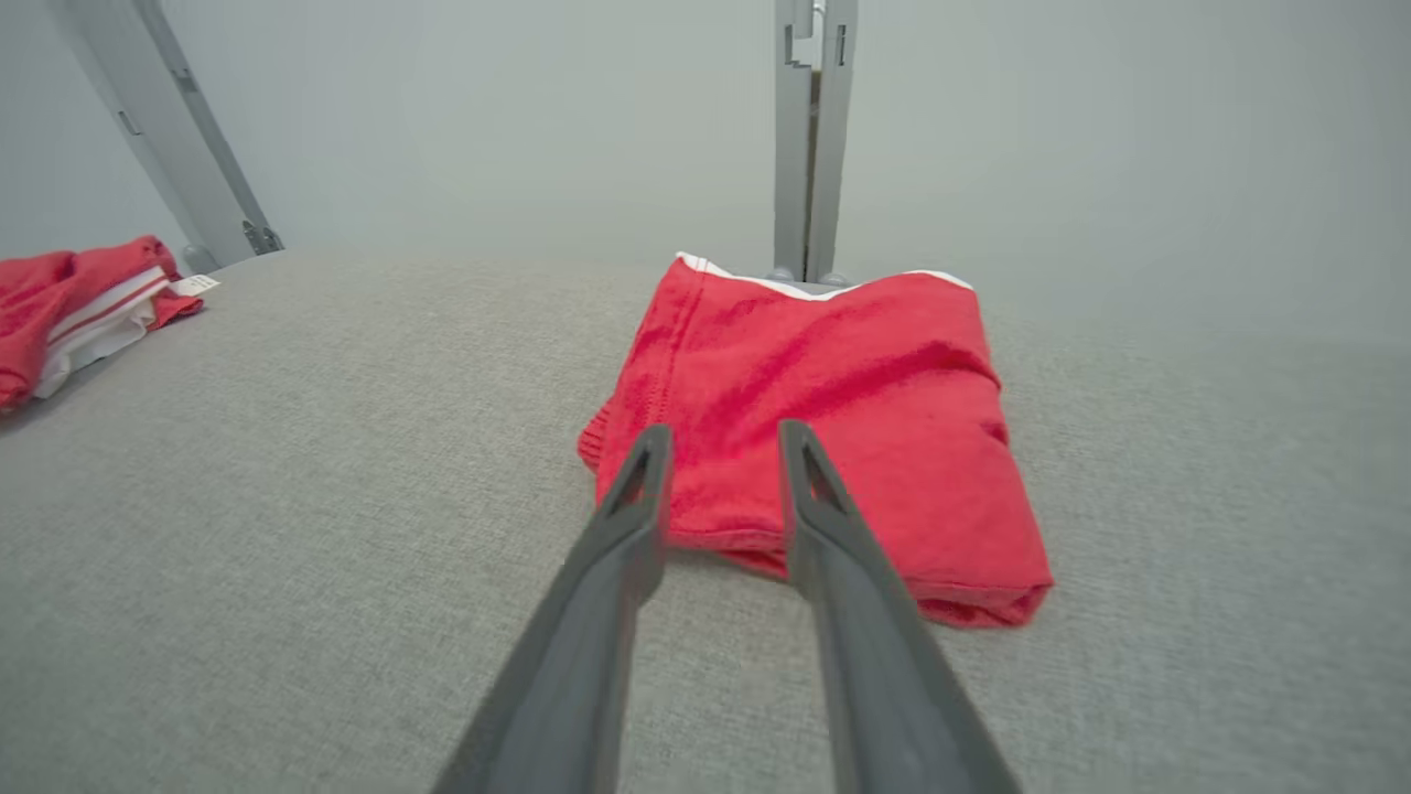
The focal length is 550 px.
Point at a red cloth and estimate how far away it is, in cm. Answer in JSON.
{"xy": [860, 362], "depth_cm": 22.6}
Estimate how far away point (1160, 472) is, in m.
0.23
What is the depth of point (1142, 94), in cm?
47.1
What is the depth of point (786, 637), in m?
0.18
